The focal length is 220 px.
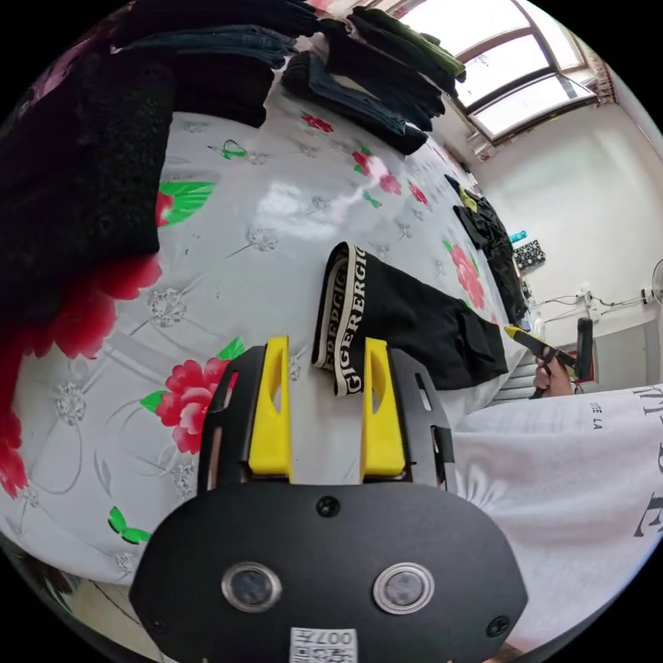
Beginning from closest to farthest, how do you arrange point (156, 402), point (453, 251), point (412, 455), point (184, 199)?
point (412, 455) → point (156, 402) → point (184, 199) → point (453, 251)

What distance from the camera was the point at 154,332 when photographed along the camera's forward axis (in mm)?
148

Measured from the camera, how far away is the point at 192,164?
19.5 centimetres

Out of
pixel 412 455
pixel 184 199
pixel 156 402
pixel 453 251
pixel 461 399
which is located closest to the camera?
pixel 412 455

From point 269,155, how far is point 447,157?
199.7 centimetres

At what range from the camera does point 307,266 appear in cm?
25.5

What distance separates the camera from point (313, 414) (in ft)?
0.692

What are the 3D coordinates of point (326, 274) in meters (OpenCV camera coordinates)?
(-0.006, -0.069, 0.256)

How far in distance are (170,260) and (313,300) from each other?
160mm

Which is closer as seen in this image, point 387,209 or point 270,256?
point 270,256

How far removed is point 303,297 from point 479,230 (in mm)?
1096

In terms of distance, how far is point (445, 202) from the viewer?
0.698 metres

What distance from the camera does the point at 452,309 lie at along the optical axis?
40.2 centimetres

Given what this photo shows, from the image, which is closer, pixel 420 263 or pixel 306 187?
pixel 306 187

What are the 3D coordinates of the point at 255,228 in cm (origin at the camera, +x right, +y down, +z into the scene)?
(-8.8, -12.0, 22.8)

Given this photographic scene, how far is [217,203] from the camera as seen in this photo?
206 mm

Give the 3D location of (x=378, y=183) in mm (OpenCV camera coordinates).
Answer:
(108, -342, 426)

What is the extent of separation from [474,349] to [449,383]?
0.117 meters

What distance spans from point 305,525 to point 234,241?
244 mm

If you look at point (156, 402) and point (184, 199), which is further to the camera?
point (184, 199)

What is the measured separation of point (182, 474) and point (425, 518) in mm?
183

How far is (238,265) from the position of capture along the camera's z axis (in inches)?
8.13

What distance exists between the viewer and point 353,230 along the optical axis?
12.75 inches
